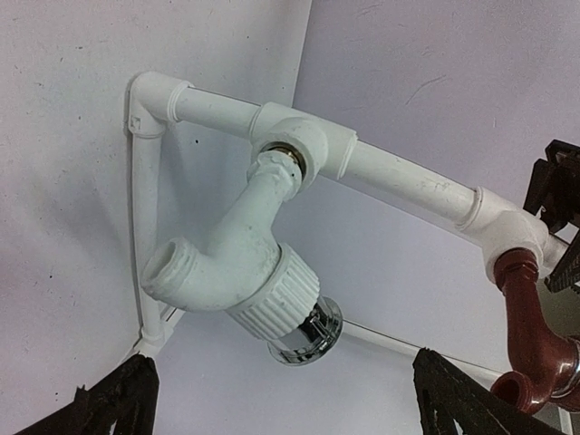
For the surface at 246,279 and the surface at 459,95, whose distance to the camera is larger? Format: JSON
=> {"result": "surface at 459,95"}
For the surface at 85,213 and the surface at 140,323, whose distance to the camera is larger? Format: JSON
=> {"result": "surface at 140,323"}
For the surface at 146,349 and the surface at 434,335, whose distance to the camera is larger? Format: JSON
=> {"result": "surface at 434,335"}
